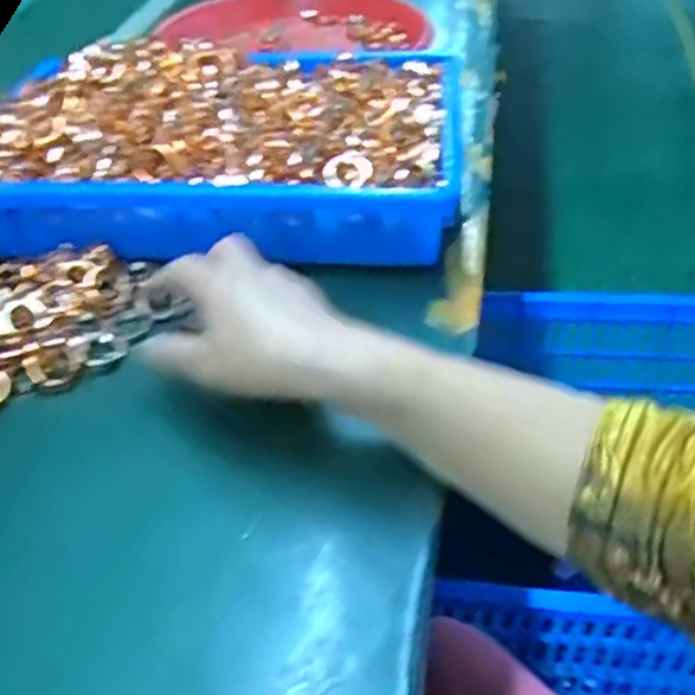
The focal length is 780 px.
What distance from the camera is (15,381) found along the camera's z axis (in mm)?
446

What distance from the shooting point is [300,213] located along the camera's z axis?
0.501 meters

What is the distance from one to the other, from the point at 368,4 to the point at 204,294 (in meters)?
0.559

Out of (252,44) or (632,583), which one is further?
(252,44)

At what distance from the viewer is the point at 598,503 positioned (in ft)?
1.123

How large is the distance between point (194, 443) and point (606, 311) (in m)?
0.755

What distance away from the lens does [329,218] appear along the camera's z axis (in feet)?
1.643

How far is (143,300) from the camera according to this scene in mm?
497

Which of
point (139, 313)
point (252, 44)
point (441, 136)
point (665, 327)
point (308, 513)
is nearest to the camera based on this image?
point (308, 513)

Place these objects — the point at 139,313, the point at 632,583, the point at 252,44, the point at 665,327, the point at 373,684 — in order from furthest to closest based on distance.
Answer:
the point at 665,327 > the point at 252,44 > the point at 139,313 > the point at 632,583 > the point at 373,684

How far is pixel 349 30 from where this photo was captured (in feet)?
2.678

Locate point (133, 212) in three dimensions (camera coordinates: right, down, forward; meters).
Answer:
(-0.142, -0.090, 0.514)

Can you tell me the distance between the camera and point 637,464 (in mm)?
339

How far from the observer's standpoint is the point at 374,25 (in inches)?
32.05

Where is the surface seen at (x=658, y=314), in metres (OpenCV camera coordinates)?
(0.402, -0.042, 1.030)

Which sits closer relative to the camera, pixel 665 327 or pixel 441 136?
pixel 441 136

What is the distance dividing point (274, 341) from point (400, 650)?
15.1 cm

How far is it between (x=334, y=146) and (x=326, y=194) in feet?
0.184

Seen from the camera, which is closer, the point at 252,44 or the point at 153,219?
the point at 153,219

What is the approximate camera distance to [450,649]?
0.595m

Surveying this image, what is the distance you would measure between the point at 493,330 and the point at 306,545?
754 millimetres

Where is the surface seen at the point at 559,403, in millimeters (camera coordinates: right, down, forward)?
(100, 26, 374)

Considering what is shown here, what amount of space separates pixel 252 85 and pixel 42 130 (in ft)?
0.519
